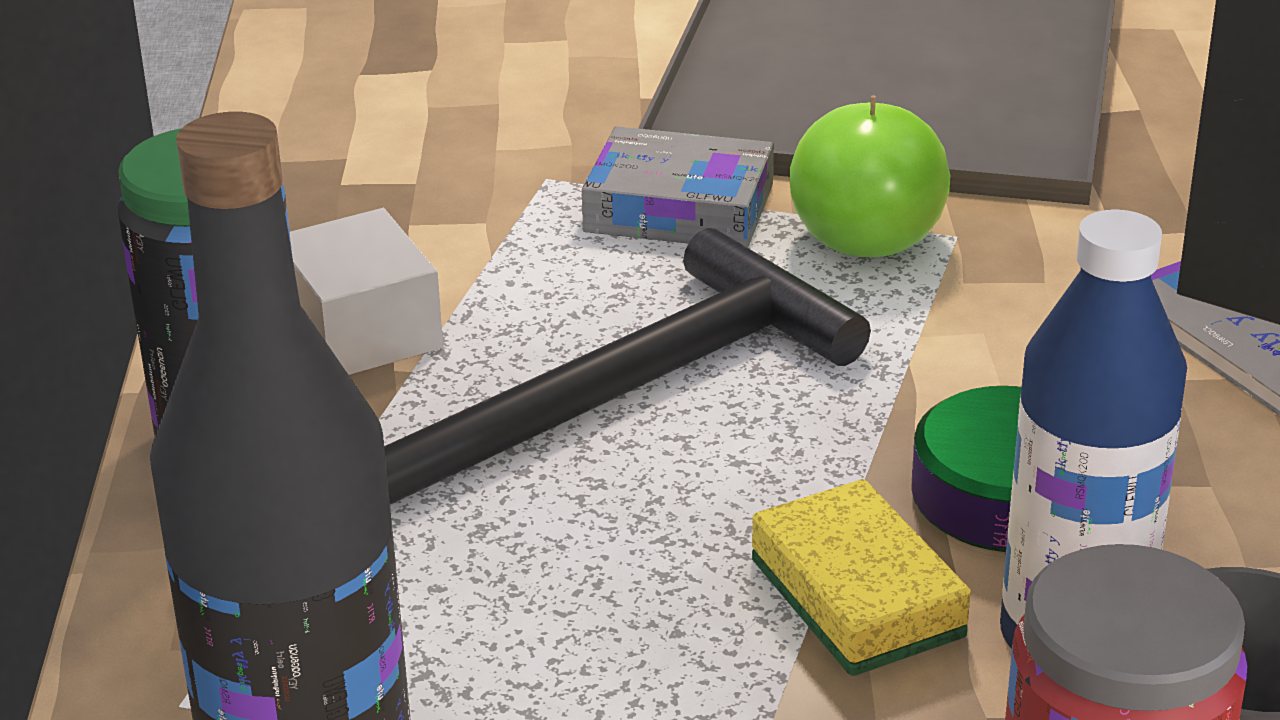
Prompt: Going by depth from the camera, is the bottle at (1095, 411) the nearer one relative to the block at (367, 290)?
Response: yes

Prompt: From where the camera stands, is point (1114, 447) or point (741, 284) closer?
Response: point (1114, 447)

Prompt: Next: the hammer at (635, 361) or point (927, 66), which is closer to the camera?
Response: the hammer at (635, 361)

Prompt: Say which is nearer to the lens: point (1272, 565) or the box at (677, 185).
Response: point (1272, 565)

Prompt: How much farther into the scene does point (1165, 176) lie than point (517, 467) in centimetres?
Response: approx. 21.5 cm

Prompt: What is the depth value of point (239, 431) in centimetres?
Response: approx. 72.2 cm

